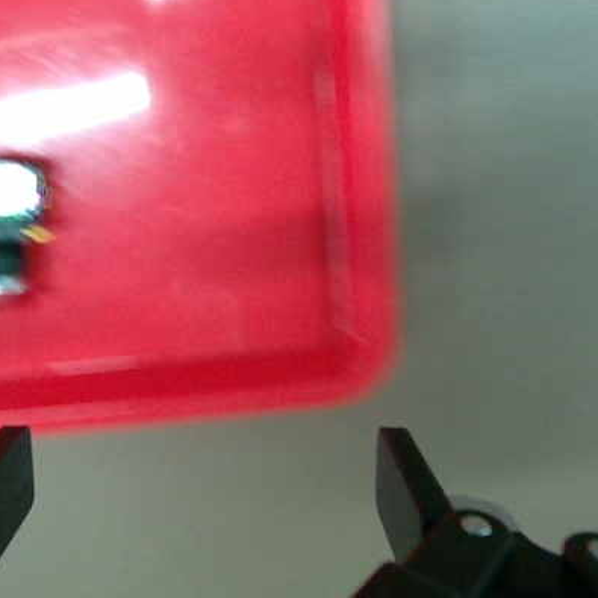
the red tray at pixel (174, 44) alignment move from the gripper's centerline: left: 1.0 inches; up: 5.9 inches
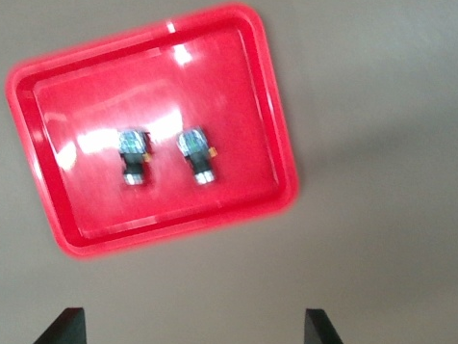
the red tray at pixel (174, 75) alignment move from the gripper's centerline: left: 1.9 inches; up: 7.2 inches
